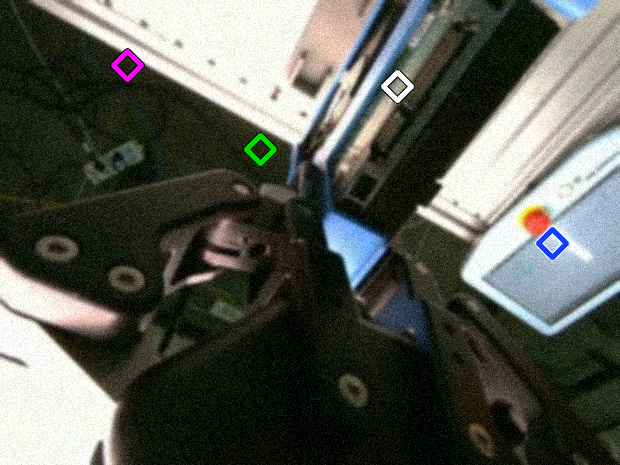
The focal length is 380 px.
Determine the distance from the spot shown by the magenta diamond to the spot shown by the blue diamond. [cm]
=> That's roughly 128.4 cm.
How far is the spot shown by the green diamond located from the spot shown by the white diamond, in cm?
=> About 128.0 cm.
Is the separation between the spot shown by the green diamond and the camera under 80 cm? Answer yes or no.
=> no
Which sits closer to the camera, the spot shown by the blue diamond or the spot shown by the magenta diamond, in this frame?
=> The spot shown by the blue diamond, I think.
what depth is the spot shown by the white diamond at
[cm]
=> Maybe 12.5 cm.
